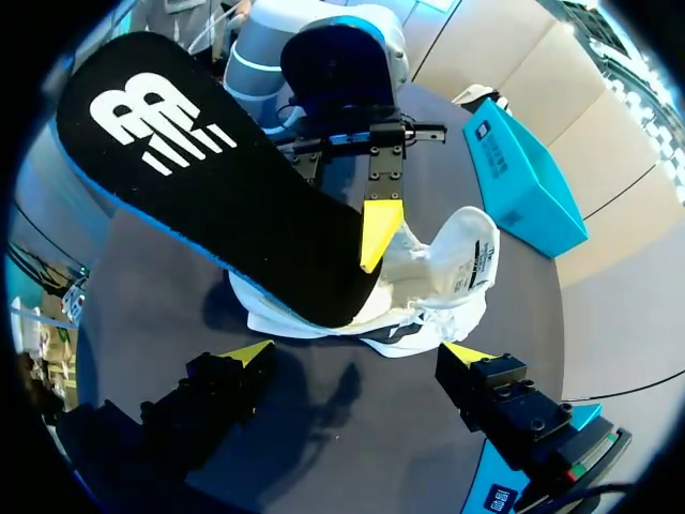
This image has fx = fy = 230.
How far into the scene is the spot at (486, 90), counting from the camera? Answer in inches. 43.4
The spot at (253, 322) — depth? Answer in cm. 20.4
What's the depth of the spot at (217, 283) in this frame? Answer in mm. 216
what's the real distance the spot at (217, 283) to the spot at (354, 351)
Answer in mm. 172
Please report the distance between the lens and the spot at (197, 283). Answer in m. 0.208
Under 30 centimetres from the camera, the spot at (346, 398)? yes
